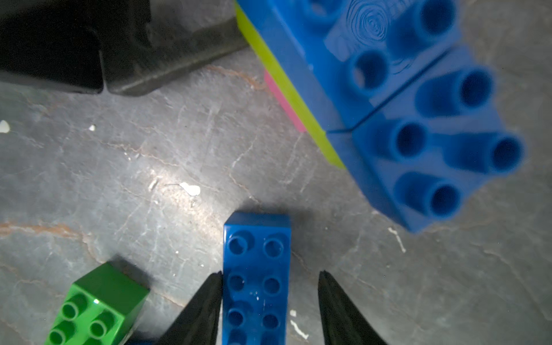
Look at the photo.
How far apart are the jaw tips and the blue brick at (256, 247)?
23 millimeters

